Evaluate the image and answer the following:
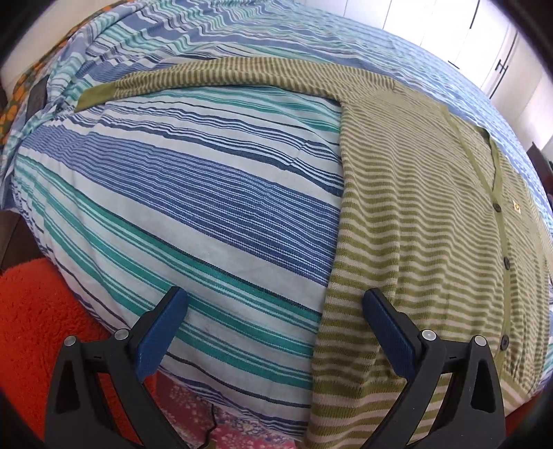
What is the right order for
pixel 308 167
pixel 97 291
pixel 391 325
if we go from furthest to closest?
pixel 308 167 > pixel 97 291 > pixel 391 325

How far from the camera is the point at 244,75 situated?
21.7cm

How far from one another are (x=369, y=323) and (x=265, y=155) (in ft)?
0.456

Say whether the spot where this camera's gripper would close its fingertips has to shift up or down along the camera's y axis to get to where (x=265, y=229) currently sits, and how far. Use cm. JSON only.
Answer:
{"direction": "up", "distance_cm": 3.4}

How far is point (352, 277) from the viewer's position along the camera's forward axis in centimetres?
12.0

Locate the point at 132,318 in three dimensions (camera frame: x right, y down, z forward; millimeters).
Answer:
(-88, 57, 103)

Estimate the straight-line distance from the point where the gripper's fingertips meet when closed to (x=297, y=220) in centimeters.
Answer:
4.3

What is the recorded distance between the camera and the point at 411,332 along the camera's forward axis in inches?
2.63

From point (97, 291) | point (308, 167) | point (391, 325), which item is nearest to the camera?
point (391, 325)

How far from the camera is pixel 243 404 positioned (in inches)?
3.76

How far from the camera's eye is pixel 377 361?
9.8 cm

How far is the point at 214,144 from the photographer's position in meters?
0.165

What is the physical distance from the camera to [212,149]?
162 mm

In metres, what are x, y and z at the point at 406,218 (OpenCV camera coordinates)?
(0.103, -0.007, 0.141)

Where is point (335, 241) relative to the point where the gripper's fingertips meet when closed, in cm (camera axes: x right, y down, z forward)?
(4.1, -2.6, 0.4)

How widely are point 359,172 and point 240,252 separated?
11.3 cm

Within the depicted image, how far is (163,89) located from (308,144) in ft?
0.712

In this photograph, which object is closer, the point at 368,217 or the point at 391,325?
the point at 391,325

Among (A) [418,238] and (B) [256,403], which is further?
(A) [418,238]

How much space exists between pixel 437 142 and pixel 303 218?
9.43 inches

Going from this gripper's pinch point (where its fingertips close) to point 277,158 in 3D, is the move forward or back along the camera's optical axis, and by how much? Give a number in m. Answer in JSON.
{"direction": "forward", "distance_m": 0.031}

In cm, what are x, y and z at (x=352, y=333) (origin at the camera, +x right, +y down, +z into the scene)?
(4.6, 6.2, 10.7)

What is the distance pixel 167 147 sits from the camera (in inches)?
6.33

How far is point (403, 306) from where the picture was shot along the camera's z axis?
0.363ft

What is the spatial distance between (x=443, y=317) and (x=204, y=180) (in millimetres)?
202

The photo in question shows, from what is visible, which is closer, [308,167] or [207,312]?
[207,312]

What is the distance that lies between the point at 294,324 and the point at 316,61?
1.311ft
